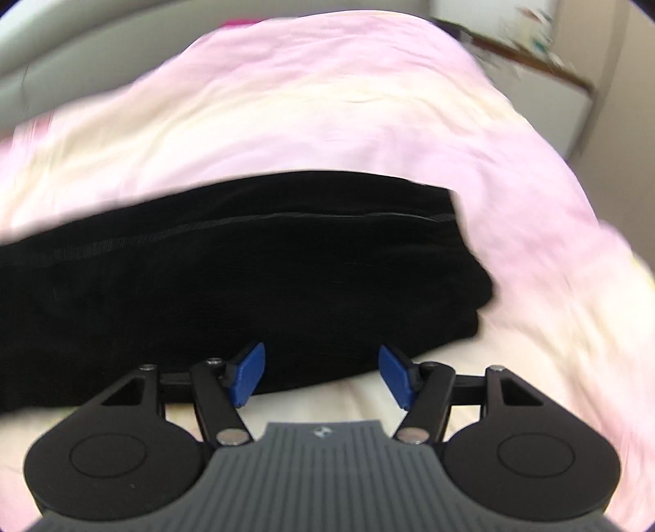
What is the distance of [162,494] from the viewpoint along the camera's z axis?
37 millimetres

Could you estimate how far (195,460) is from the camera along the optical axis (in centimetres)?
4.8

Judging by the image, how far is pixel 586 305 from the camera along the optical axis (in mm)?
227

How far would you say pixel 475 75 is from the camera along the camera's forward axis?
1.598ft

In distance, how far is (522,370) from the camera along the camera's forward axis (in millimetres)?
209

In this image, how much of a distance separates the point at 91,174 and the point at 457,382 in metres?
0.51

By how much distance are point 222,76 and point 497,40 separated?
1.04 metres

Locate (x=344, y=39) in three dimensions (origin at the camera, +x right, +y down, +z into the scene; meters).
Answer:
(0.046, -0.533, 0.537)

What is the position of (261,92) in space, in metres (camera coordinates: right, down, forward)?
(-0.104, -0.309, 0.442)

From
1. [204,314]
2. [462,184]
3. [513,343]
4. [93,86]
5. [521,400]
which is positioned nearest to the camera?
[521,400]

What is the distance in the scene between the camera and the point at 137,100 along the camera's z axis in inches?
15.43

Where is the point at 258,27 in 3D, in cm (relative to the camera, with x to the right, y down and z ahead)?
(-14.7, -56.5, 51.4)

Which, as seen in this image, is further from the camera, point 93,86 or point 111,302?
point 93,86

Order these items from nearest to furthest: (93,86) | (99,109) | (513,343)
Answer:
1. (513,343)
2. (99,109)
3. (93,86)

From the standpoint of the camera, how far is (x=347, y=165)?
31.3 cm

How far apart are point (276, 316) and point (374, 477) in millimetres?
148

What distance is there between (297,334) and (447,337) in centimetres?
10.4

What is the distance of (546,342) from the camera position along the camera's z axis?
0.722ft

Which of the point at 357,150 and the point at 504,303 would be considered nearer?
the point at 504,303

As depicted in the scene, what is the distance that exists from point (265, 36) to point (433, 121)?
16.42 inches

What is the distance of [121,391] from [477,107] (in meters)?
0.57

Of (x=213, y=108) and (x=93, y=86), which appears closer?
(x=213, y=108)

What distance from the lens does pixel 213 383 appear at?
8.0 centimetres
